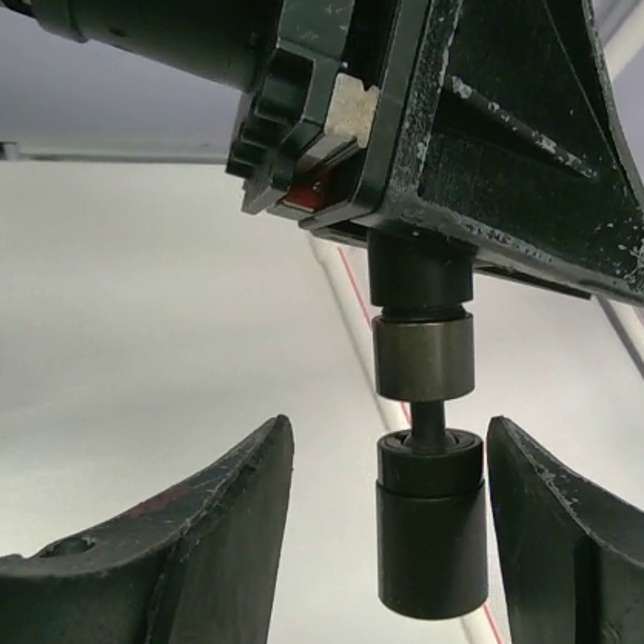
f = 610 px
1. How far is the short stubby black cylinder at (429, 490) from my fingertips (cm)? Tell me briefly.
approx 1.9 cm
